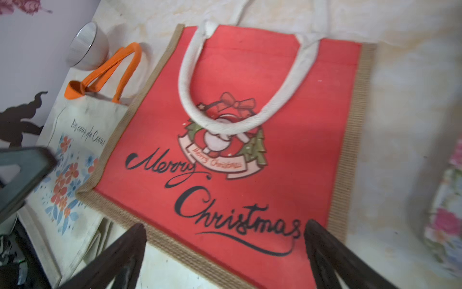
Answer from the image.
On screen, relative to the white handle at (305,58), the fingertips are lower.
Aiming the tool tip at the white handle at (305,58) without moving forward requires 9.1 centimetres right and 8.2 centimetres up.
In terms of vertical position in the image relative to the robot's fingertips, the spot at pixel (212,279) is further down.
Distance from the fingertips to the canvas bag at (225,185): 7.5 centimetres.
